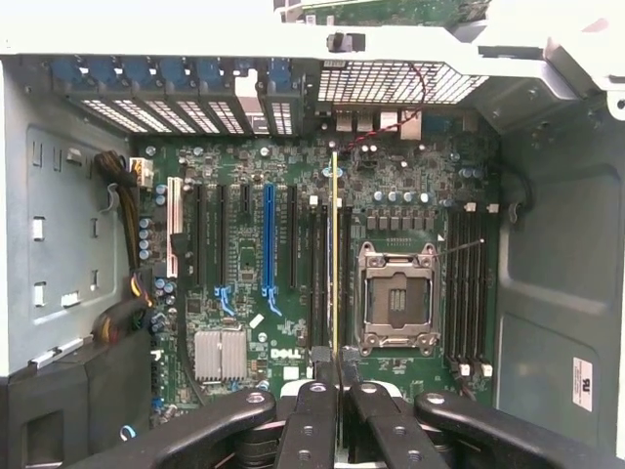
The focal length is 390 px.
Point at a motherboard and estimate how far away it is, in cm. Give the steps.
Position in the image: (237, 246)
Opposite edges: (153, 276), (495, 256)
Apparent size = sqrt((495 - 153)**2 + (276 - 256)**2) = 343 px
Actual size ~ 30.8 cm
Distance from the camera = focal length * actual size / apparent size = 390 * 30.8 / 343 = 35.0 cm
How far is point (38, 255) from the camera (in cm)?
22.0
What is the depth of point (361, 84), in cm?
26.6
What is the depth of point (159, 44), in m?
0.187
